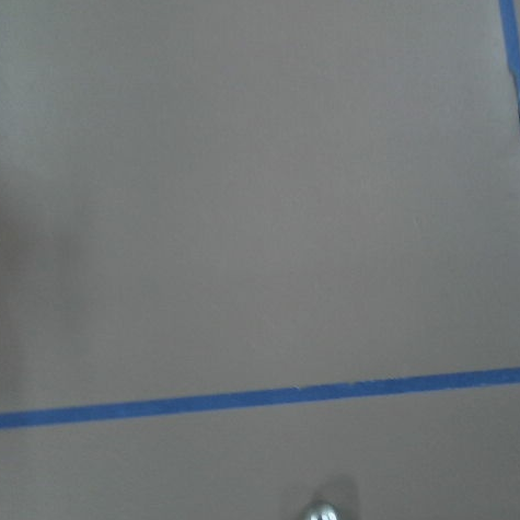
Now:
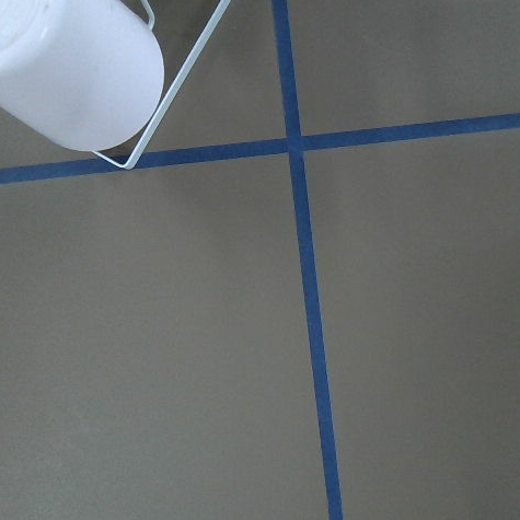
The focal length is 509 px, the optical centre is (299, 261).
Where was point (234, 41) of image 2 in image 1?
out of view
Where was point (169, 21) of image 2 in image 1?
out of view
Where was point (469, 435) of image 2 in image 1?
out of view
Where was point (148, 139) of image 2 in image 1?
out of view
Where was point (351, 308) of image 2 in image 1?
out of view
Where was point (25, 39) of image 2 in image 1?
out of view
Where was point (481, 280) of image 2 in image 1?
out of view
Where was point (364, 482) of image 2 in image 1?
out of view
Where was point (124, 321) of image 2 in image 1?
out of view
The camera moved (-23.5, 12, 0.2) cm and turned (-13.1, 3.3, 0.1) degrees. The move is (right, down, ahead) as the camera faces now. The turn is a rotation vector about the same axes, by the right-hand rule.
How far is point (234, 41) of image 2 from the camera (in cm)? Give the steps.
Match in image 1: out of view, so can't triangulate
Depth by eye: about 33.8 cm
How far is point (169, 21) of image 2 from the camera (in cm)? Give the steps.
Match in image 1: out of view, so can't triangulate
Depth by eye: about 33.4 cm
